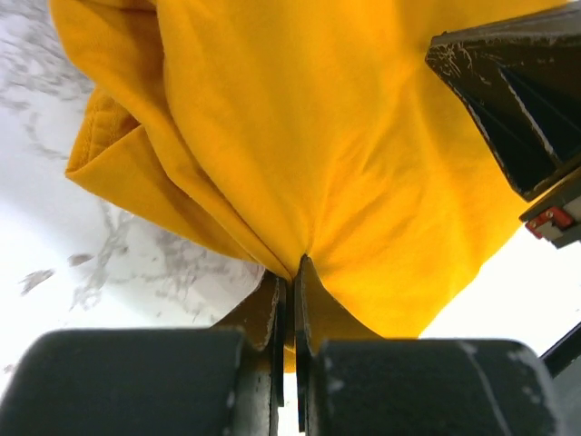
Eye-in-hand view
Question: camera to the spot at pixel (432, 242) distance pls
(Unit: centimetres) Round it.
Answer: 19cm or so.

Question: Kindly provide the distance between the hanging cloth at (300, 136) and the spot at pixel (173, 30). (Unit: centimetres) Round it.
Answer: Approximately 6cm.

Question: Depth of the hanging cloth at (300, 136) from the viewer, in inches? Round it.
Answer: Roughly 6in.

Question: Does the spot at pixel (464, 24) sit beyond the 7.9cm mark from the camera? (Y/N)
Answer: Y.

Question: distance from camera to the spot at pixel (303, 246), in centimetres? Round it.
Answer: It's roughly 14cm from the lens.

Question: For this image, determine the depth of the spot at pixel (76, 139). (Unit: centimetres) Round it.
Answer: About 14cm.

